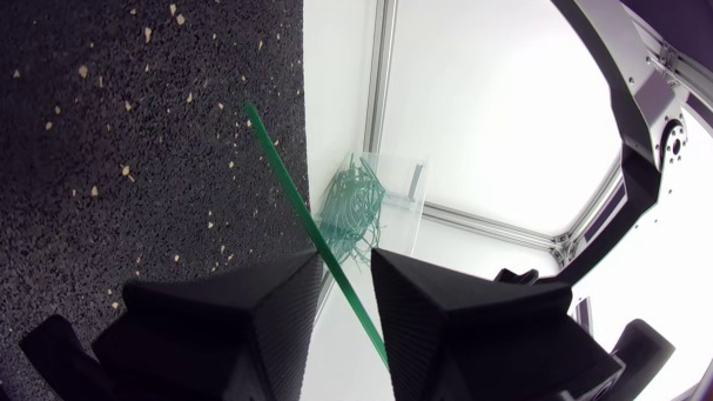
Of the spot at pixel 175,71 and the spot at pixel 286,44, which is a longer way from the camera? Answer in a sentence.
=> Given the spot at pixel 175,71 and the spot at pixel 286,44, the farther one from the lens is the spot at pixel 286,44.
Does the spot at pixel 496,25 lie farther from the camera than the spot at pixel 335,343?
=> no
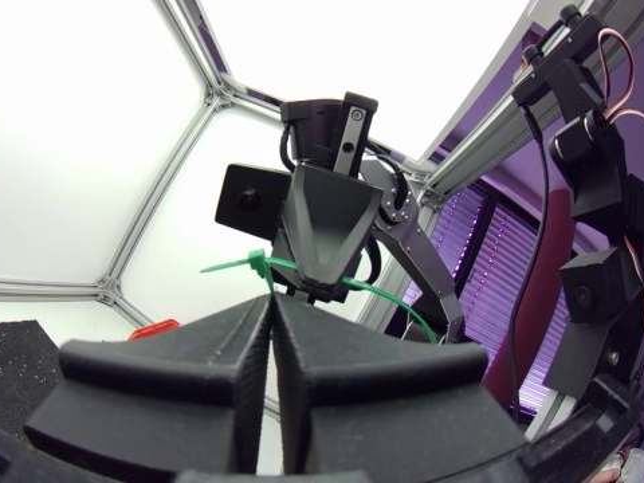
Of the spot at pixel 295,30 and the spot at pixel 301,230, which is a longer way from the camera? Answer in a sentence.
=> Given the spot at pixel 295,30 and the spot at pixel 301,230, the farther one from the lens is the spot at pixel 295,30.
Does the spot at pixel 490,22 lie farther from the camera than the spot at pixel 530,204?
=> no
